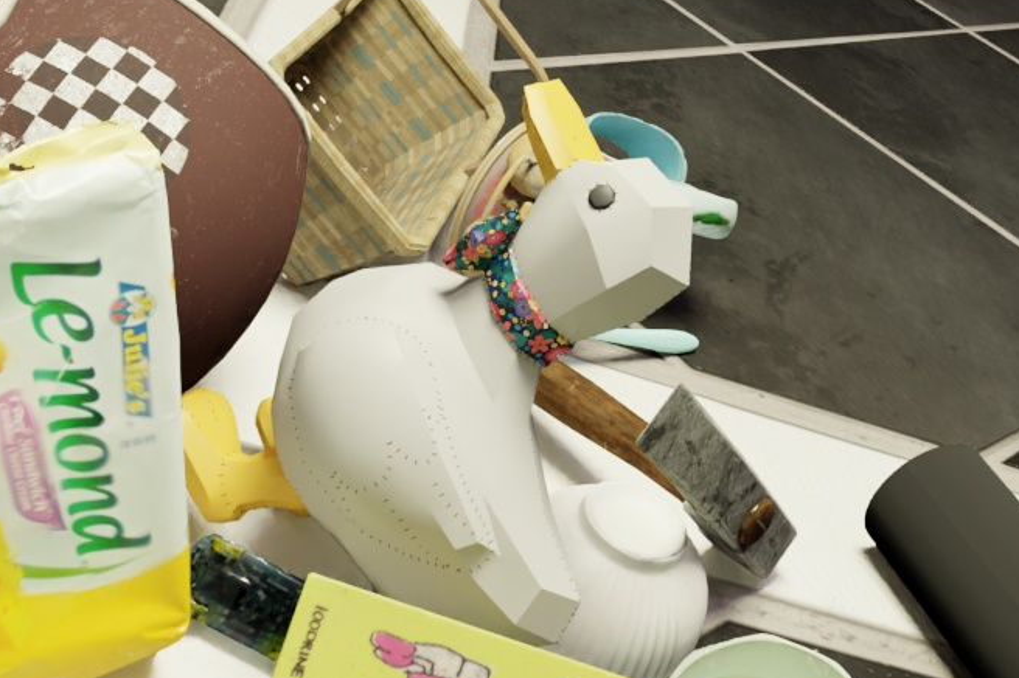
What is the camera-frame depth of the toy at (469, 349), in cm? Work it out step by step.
Opposite edges: (562, 82), (365, 575)
Physical span across the view ~ 25.2 cm
Span in pixels = sqrt((562 - 365)**2 + (575 - 82)**2) = 531 px
Focal length ~ 1430 px
Depth = focal length * physical span / span in pixels = 1430 * 25.2 / 531 = 67.9 cm
